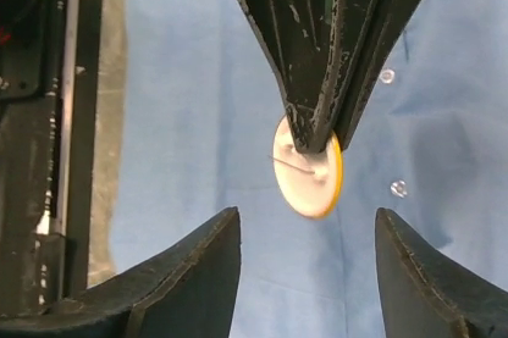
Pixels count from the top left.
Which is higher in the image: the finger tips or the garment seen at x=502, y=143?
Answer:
the garment seen at x=502, y=143
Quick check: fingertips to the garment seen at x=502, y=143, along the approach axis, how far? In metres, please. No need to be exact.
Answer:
0.13 metres
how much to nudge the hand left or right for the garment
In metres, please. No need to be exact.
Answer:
0.12 metres to the right
